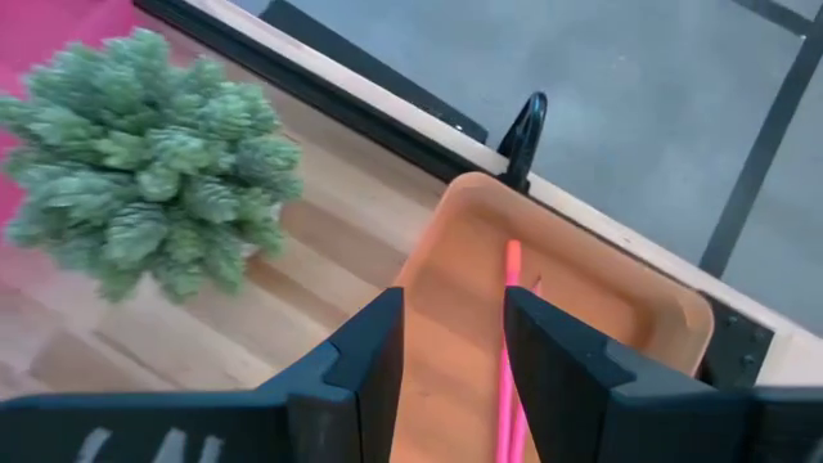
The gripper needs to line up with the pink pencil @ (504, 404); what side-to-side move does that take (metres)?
The side offset from the fingertips to the pink pencil @ (504, 404) works out to 0.050 m to the right.
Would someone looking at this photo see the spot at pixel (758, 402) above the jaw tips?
No.
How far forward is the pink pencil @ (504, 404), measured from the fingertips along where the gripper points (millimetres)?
The axial distance from the jaws to the pink pencil @ (504, 404) is 141 mm.
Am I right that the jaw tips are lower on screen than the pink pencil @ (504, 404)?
No.
